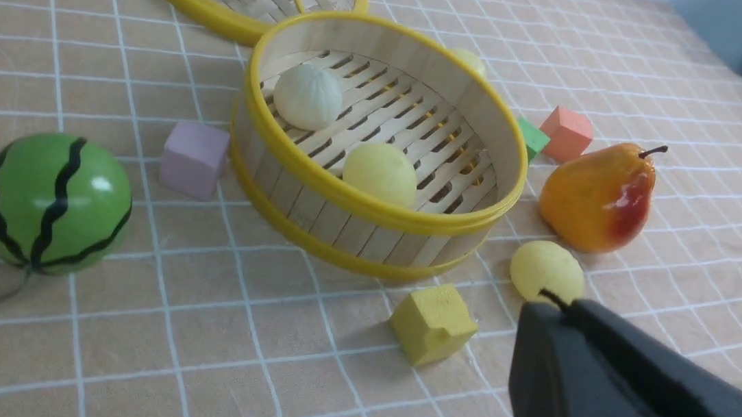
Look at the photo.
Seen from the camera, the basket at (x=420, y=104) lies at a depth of 53.4 cm.
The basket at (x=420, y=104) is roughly 19.7 cm across.
